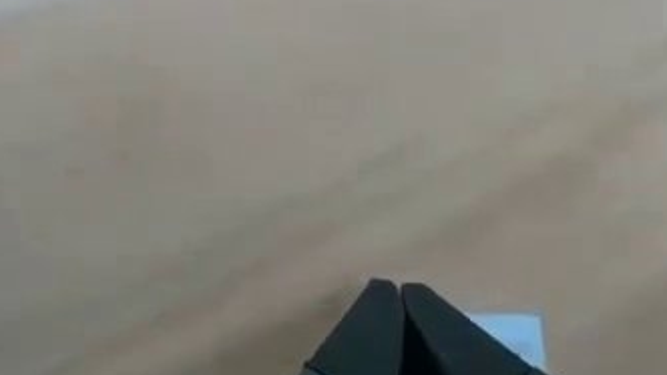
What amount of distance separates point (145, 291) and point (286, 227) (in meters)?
0.023

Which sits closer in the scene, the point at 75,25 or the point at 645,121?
the point at 75,25

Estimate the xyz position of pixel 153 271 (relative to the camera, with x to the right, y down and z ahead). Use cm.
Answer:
(-2.6, 1.2, 9.4)

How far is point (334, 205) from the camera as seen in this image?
0.335ft

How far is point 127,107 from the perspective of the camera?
9.8cm

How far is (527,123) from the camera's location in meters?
0.114

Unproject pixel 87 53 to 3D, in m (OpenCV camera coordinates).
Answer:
(-0.037, -0.020, 0.099)

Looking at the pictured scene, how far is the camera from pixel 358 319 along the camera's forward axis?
88mm

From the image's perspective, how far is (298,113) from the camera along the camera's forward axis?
0.104 m

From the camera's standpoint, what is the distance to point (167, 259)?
3.74 inches

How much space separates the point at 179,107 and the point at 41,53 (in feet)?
0.071

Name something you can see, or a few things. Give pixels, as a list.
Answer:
- packet (515, 337)

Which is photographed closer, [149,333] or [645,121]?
[149,333]

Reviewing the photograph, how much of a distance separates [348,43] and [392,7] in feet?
0.037

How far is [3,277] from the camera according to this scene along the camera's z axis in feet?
0.294

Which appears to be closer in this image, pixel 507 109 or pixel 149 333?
pixel 149 333

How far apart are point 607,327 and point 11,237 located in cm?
9.5

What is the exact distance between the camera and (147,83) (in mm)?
100
